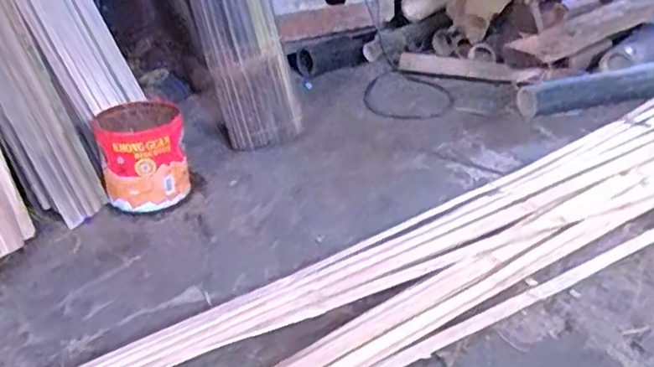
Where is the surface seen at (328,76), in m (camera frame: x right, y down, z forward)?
(0.003, -0.272, 1.711)

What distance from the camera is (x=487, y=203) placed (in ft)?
3.76

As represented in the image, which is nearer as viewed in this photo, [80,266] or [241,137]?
[80,266]

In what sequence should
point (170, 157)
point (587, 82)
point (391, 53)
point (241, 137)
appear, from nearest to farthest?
point (170, 157) < point (241, 137) < point (587, 82) < point (391, 53)

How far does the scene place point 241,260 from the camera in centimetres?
106.4

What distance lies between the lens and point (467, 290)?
3.159 feet

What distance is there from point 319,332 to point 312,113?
724mm

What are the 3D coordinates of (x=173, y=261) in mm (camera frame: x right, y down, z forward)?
(-248, 126, 1089)

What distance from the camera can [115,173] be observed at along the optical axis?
3.860 ft

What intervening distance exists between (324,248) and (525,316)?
0.33 meters

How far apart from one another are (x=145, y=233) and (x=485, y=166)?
64.7cm

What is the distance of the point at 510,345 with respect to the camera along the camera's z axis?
2.905 ft

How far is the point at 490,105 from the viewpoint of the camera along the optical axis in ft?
5.04

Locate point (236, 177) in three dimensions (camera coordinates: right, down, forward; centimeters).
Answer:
(-17.3, -1.2, 127.8)

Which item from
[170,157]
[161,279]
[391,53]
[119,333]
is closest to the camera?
[119,333]

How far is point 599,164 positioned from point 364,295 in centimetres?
58.1

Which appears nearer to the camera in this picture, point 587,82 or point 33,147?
point 33,147

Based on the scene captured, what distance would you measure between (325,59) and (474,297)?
941 millimetres

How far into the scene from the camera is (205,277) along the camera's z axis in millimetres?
1031

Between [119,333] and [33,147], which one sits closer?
[119,333]

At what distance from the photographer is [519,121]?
1458 mm

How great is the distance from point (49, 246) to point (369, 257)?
0.54 metres

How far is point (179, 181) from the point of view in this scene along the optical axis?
1.23 meters
